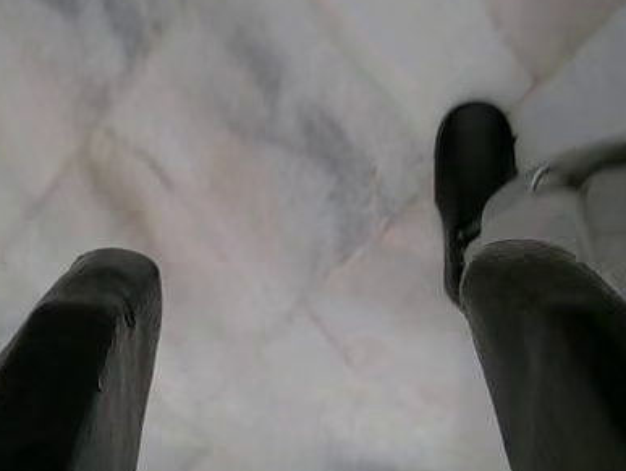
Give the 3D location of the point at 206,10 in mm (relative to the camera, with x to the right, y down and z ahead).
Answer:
(-101, -212, 607)

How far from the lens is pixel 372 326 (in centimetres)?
65.1

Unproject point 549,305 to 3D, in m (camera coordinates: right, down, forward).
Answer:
(0.029, 0.008, 0.080)

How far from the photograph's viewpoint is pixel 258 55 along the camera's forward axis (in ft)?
2.006

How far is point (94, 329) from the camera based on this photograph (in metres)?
0.070

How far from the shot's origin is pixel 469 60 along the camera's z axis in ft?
1.946

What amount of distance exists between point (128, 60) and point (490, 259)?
590 millimetres

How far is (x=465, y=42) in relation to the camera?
1.937ft

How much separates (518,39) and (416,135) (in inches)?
4.72

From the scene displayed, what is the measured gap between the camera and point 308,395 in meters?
0.675

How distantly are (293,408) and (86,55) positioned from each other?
0.415m

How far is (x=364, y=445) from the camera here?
0.678 meters

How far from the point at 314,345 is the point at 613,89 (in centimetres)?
36.4

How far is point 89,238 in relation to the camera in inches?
26.29

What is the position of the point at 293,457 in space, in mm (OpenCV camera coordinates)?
(-21, 235, 690)

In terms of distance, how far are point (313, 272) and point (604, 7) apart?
350mm

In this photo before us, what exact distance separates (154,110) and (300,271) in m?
0.214

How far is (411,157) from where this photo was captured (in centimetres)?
61.8
